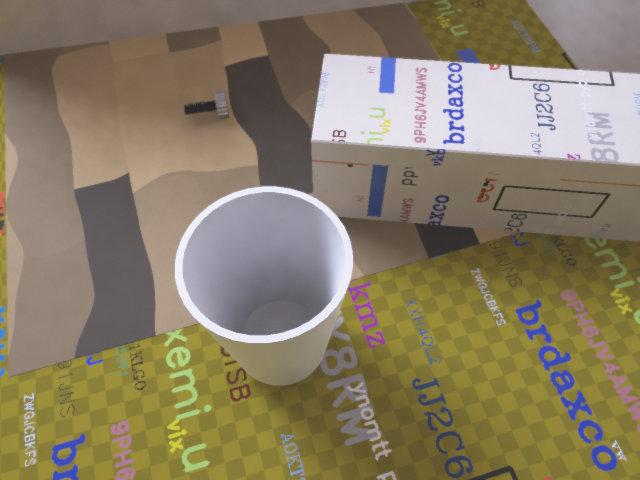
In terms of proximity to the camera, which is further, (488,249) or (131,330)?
(488,249)

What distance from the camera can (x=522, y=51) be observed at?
0.42m

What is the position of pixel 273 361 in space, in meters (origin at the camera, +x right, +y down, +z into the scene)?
(-0.020, 0.052, 0.231)

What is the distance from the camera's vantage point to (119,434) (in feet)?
0.91

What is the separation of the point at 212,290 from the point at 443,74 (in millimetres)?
175

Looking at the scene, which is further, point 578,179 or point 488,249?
point 488,249

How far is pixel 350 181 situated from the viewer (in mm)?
308

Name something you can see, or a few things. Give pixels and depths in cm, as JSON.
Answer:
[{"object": "cup", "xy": [266, 279], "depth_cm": 28.9}]

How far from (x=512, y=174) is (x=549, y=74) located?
66mm

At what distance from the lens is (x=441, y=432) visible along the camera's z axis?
0.28 meters

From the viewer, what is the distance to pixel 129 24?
1.376 ft

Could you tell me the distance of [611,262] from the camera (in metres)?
0.32

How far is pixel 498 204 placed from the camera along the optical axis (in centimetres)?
31.1

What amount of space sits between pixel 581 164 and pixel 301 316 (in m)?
0.17

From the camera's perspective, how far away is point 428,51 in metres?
0.42

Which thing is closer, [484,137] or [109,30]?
[484,137]

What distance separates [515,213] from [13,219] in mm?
309

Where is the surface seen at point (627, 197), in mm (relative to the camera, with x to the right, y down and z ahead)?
(166, -23, 294)
